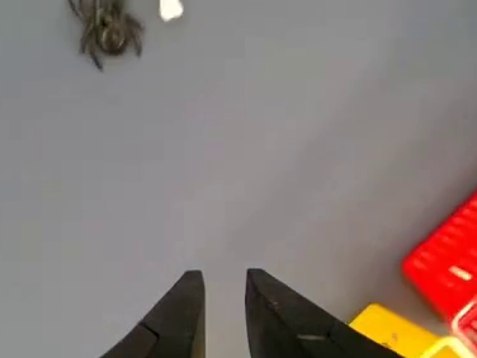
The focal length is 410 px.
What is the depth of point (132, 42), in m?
0.173
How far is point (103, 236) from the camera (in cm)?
20.4
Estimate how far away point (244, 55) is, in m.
0.187
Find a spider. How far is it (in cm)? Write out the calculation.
Pixel: (114, 29)
Edges: (83, 34), (137, 21)
Size in pixels = √((137 - 83)² + (34 - 21)²) = 56 px
True size ≈ 2.3 cm
Depth = focal length · true size / size in pixels = 410 · 2.3 / 56 = 16.8 cm
